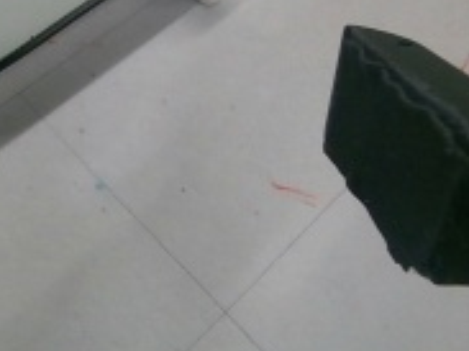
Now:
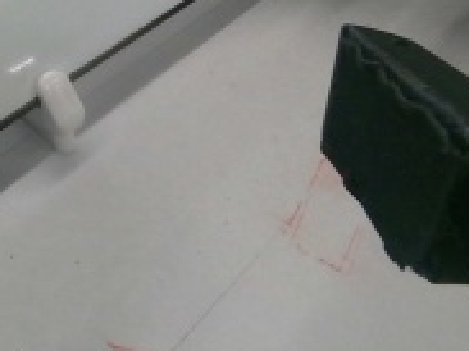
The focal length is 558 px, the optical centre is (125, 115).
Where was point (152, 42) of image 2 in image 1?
out of view
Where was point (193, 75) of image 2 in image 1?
out of view
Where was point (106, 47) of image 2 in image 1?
out of view
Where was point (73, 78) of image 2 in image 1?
out of view
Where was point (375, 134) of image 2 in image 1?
on the gripper
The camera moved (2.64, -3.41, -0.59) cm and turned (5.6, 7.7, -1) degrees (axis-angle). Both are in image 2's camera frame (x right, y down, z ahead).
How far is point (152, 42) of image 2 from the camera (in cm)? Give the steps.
Match in image 1: out of view, so can't triangulate
Depth: about 25.5 cm
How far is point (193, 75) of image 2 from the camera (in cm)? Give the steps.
Match in image 1: out of view, so can't triangulate
Depth: about 24.6 cm
